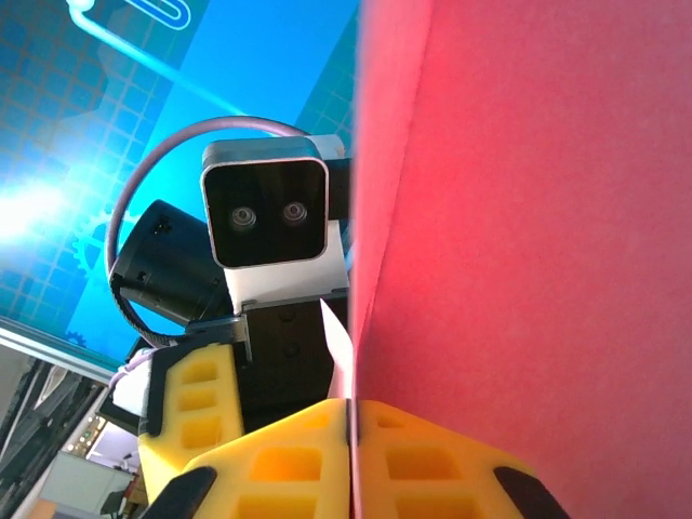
the spot at pixel (208, 425) camera distance: 5 inches
sensor-to-spot at pixel (50, 71) distance: 22 inches
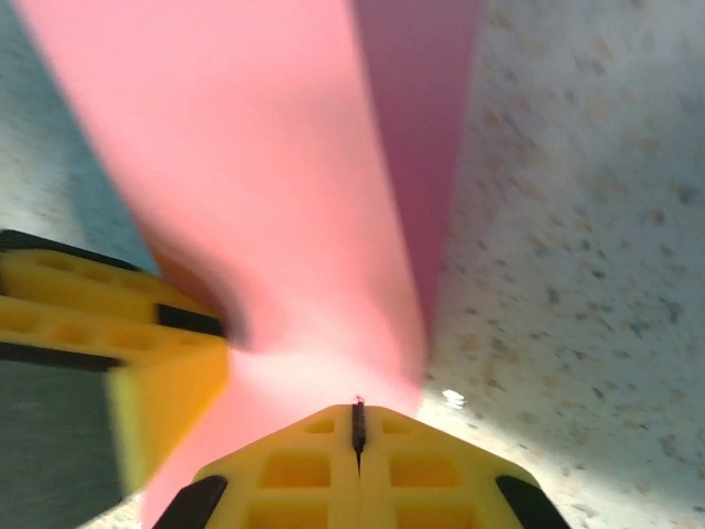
the spot at pixel (288, 55) camera distance: 4 inches
sensor-to-spot at pixel (231, 288) distance: 5 inches
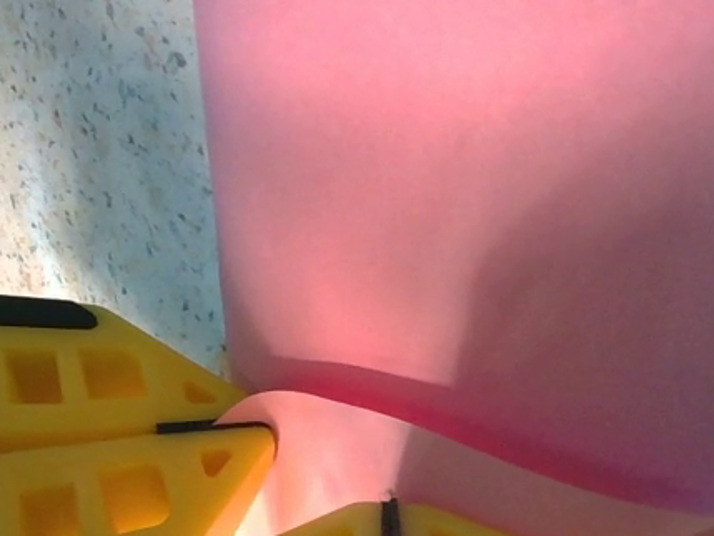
the spot at pixel (92, 506) camera distance: 4 inches
sensor-to-spot at pixel (138, 358) distance: 4 inches
